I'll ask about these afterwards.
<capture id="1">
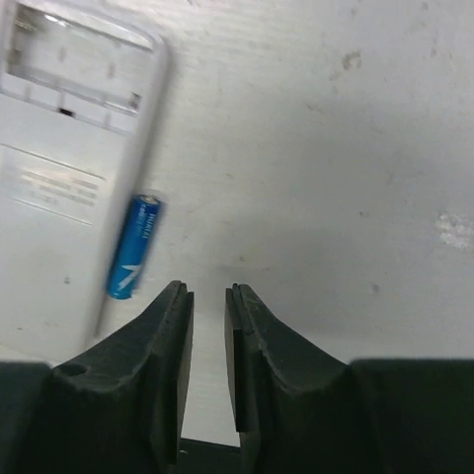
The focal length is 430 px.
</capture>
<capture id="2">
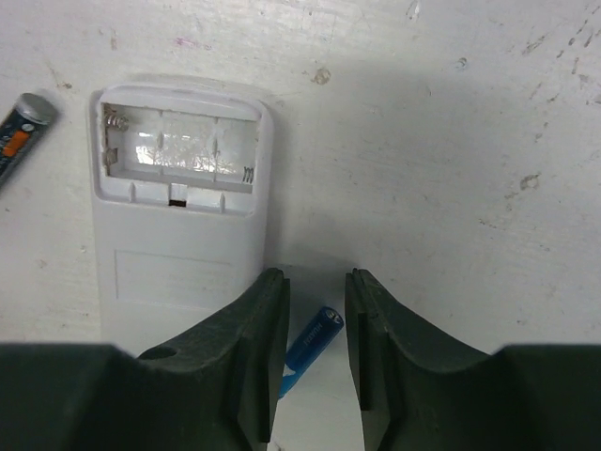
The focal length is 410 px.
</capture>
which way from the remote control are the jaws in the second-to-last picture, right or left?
right
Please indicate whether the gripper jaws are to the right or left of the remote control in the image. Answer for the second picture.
right
